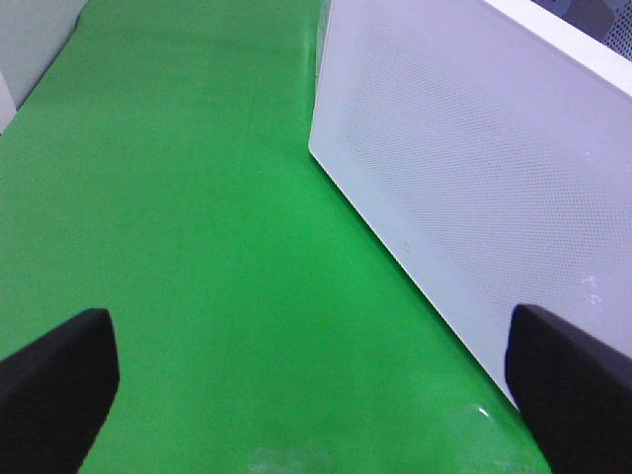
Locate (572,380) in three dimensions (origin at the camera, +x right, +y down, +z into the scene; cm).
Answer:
(5.0, 3.2, 9.6)

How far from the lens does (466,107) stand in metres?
0.322

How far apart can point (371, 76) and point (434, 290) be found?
0.611ft

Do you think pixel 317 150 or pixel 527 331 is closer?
pixel 527 331

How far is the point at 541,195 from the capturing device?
0.292m

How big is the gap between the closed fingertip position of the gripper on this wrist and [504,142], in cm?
23.1

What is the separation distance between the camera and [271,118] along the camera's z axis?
0.580 m

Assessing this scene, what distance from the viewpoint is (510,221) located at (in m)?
0.320

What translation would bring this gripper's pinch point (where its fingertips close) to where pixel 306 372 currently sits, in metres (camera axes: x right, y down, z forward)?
(-0.006, 0.089, 0.255)

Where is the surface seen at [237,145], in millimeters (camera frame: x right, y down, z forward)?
(-86, -78, 544)

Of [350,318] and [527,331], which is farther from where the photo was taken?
[350,318]

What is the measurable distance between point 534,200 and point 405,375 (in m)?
0.169

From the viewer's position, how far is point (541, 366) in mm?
106

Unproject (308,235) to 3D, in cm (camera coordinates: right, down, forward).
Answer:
(-0.5, 1.9, 46.6)

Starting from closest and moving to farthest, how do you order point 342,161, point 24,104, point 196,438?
point 196,438
point 342,161
point 24,104

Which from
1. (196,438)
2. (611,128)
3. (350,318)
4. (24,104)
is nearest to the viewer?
(611,128)

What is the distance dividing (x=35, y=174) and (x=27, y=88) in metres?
0.150

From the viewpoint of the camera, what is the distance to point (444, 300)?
0.403 metres

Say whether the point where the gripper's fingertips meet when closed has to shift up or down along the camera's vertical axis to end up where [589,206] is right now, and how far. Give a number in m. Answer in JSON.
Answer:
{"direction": "up", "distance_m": 0.036}

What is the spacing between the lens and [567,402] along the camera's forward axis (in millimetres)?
98

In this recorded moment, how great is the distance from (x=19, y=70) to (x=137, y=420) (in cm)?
43.4

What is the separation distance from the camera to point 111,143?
1.741 ft

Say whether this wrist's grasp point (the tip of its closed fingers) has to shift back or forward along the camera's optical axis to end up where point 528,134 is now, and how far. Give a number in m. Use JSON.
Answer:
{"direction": "forward", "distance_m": 0.167}

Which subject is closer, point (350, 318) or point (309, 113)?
point (350, 318)

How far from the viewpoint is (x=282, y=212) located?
0.483 meters

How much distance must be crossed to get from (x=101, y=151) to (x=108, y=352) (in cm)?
45.4

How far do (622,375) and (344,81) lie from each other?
38.5cm
